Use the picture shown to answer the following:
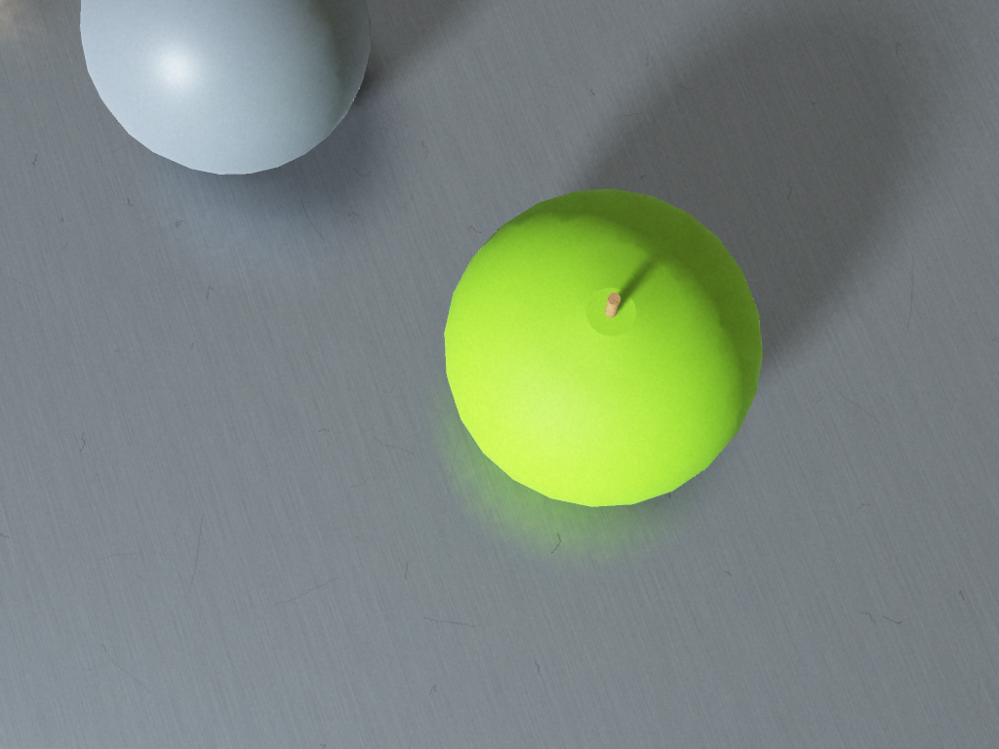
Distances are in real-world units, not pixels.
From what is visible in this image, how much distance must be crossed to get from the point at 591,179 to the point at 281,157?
80mm

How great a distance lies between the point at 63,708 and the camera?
348mm

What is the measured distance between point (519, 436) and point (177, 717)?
11.1cm

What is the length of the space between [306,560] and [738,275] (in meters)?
0.123

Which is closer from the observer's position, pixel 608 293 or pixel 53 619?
pixel 608 293

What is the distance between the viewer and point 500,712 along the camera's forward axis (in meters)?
0.346

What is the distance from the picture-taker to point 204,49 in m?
0.315

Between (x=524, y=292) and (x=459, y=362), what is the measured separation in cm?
2.3

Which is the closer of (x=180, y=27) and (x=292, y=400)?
(x=180, y=27)

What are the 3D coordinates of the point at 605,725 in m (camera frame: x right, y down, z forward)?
(0.025, 0.082, 0.345)

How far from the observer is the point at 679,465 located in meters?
0.311

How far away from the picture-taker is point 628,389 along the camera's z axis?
298 millimetres

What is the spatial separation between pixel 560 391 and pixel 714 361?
3.3cm

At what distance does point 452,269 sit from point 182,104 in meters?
0.081

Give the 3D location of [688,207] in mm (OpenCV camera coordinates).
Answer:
(47, -42, 372)

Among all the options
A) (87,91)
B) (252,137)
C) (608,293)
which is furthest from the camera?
(87,91)

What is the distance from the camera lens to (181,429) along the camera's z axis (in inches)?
14.22

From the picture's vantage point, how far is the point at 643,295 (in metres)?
0.300

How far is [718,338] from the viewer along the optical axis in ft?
0.998

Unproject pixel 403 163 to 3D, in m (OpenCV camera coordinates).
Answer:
(-0.024, -0.054, 0.375)

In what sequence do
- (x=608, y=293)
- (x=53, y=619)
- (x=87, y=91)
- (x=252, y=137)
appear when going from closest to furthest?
(x=608, y=293), (x=252, y=137), (x=53, y=619), (x=87, y=91)

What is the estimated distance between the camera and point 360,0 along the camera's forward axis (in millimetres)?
339
